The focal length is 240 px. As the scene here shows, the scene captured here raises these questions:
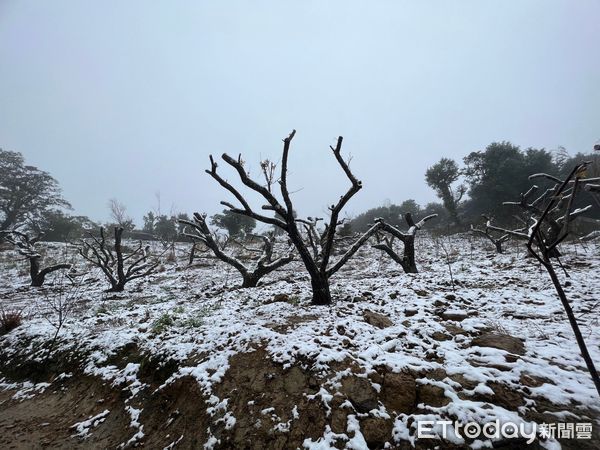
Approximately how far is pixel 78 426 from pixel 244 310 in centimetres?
278

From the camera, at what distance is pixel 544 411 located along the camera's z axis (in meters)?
2.17

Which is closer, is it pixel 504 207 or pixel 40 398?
pixel 40 398

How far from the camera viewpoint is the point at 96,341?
4.79 meters

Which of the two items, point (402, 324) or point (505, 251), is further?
point (505, 251)

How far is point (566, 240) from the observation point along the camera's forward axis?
460 inches

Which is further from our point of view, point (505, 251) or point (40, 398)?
point (505, 251)

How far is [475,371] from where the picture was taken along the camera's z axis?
266cm

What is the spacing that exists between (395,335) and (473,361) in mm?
940

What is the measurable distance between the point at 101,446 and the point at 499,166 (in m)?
26.9

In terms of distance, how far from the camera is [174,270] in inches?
539

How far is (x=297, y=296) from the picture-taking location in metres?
5.72

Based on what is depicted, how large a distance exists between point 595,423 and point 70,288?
14802mm

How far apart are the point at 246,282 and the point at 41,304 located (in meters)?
7.06

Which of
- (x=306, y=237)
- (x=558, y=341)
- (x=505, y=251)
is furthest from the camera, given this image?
(x=306, y=237)

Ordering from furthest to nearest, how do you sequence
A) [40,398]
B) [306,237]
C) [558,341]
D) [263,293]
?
[306,237] → [263,293] → [40,398] → [558,341]

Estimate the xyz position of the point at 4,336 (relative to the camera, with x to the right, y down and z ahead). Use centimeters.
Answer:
(-704, 266, 581)

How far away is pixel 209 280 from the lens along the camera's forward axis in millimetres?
10367

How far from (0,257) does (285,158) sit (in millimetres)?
23078

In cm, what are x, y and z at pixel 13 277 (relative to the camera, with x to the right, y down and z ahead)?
(-1567, 287, 1334)

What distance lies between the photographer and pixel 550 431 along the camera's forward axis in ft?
6.53

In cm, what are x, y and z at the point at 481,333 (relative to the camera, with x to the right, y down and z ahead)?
(260, 155, 349)

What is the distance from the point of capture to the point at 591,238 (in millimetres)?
10469
